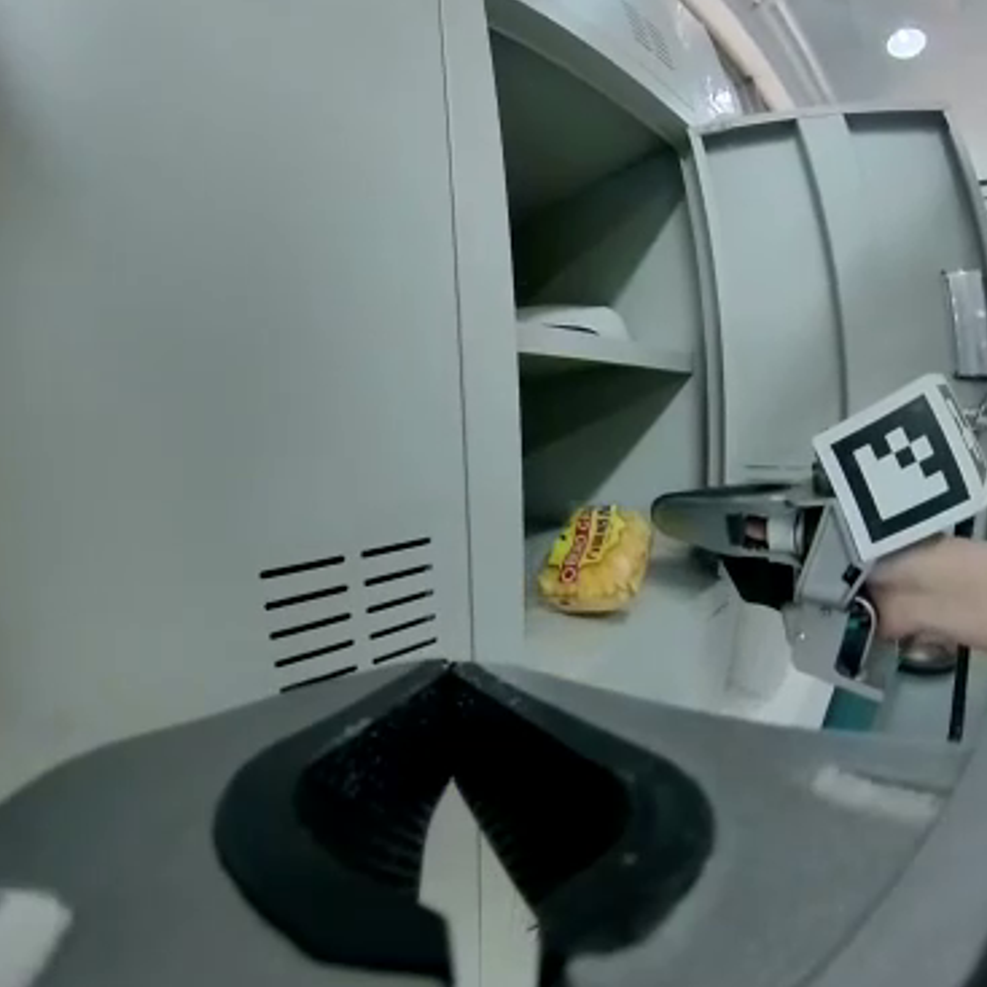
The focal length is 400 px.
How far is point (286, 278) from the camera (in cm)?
12.0
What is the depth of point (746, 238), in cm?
28.0
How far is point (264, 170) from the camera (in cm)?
11.2
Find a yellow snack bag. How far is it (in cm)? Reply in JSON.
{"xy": [595, 560], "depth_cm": 27.8}
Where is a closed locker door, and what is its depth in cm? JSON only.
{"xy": [200, 307], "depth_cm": 10.7}
